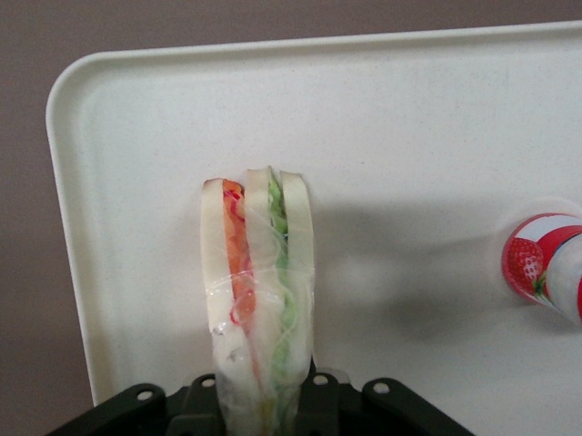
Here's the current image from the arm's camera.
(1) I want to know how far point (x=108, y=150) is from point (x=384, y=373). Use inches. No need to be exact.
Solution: 8 inches
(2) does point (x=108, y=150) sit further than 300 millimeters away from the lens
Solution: No
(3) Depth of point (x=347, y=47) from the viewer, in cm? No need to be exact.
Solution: 17 centimeters
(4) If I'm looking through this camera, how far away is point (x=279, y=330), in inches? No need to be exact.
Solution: 5 inches
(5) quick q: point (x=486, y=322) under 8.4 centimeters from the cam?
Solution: No
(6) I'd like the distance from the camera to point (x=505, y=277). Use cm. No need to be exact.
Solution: 19 centimeters
